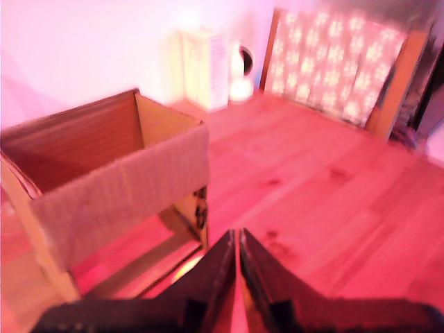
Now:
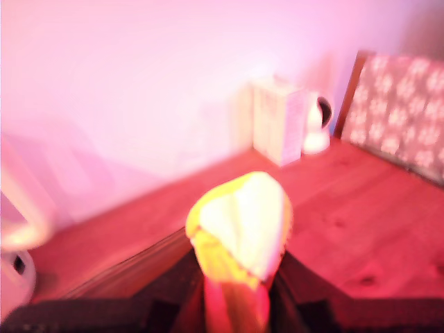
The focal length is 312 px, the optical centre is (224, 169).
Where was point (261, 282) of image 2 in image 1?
moved
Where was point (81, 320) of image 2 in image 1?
on the gripper
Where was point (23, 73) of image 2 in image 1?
out of view
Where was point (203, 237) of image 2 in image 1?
moved
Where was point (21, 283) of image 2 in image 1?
out of view
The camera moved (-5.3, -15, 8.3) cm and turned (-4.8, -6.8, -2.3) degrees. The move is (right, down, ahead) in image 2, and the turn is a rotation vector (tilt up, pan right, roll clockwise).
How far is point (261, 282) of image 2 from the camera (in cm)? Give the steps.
In image 1: it moved, so can't triangulate
Depth by eye ≈ 8.4 cm
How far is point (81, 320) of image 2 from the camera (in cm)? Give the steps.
In image 1: it moves with the camera, so can't triangulate
Depth by eye ≈ 5.6 cm
